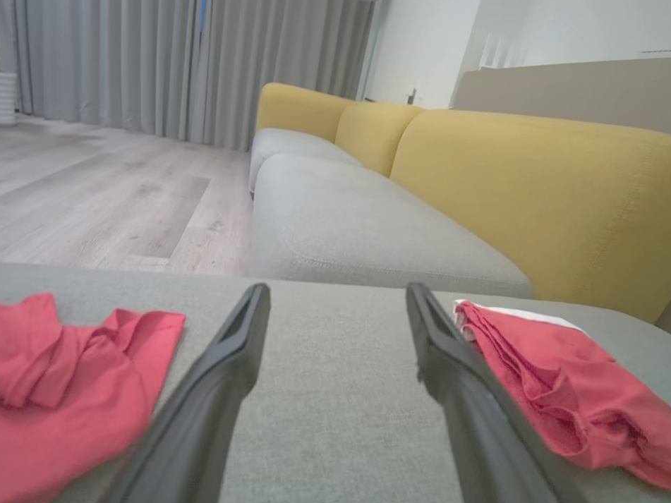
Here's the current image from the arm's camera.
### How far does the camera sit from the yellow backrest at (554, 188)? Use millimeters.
771 millimeters

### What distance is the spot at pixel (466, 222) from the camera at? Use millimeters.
1041 millimeters

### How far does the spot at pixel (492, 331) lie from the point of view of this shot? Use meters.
0.273 meters

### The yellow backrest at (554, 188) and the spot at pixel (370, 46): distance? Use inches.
119.3 inches

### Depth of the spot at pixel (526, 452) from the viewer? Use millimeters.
57 millimeters

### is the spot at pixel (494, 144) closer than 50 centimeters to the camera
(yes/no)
no

